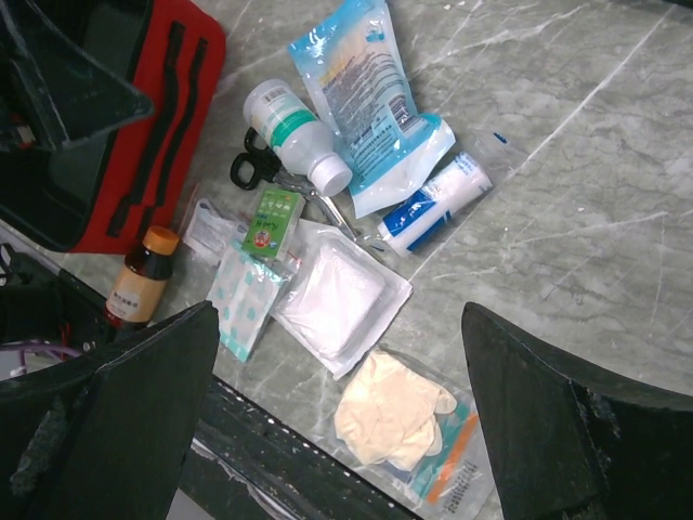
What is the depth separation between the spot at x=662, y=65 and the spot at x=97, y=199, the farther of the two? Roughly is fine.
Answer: About 9 cm.
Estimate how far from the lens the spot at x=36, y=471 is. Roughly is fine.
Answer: About 7 cm.
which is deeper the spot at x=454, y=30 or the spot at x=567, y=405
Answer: The spot at x=454, y=30.
